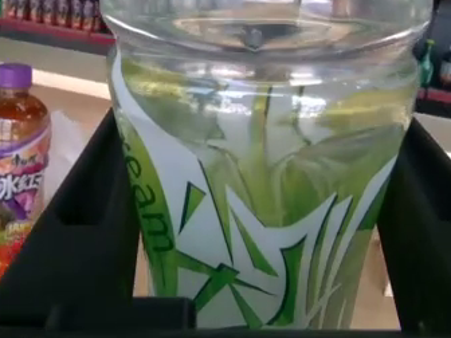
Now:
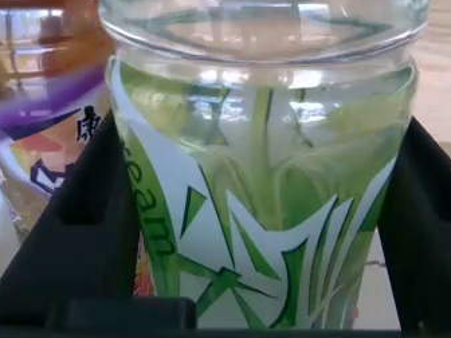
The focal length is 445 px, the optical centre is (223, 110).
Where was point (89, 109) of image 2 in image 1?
[13, 156]
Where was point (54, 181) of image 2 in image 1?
out of view
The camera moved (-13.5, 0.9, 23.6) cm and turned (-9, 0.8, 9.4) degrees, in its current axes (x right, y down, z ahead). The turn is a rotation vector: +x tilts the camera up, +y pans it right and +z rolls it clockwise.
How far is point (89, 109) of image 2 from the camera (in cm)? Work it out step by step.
Same point in image 1: (13, 156)
Lens distortion: small
With the camera's turn undone = (13, 156) rotated by (9, -0.8, -9.4) degrees = (12, 120)
Parallax in x = 12 - 89 = -77 px
Pixels from centre = 12 - 223 = -211 px
Depth = (focal length * move right - pixels from centre * move ahead) / parallax = (445 * (-13.5) - (-211) * 23.6) / (-77) = (-6007.5 - (-4979.6)) / (-77) = -1027.9 / (-77) = 13.3 cm
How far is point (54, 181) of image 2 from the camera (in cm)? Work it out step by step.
Same point in image 1: out of view, so can't triangulate
Depth by eye ~ 13.4 cm
